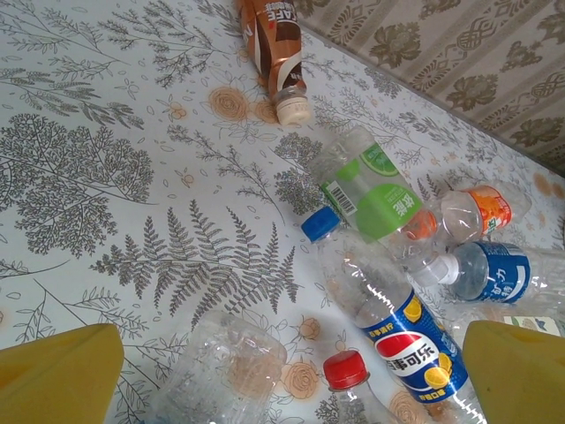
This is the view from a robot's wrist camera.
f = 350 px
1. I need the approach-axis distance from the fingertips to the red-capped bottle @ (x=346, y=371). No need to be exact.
10 centimetres
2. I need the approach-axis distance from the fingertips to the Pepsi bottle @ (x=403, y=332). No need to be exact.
12 centimetres
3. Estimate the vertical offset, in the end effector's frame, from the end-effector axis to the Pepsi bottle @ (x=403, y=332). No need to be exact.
Down by 12 centimetres
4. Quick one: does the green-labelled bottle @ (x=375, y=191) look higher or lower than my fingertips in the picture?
Higher
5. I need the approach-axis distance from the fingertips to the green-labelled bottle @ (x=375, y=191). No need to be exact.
21 centimetres
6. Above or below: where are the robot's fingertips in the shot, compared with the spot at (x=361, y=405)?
Above
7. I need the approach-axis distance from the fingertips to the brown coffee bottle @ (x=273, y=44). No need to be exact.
29 centimetres
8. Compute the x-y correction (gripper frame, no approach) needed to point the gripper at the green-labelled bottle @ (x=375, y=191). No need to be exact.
Right by 8 centimetres, then down by 4 centimetres
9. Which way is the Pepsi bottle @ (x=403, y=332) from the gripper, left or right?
Right
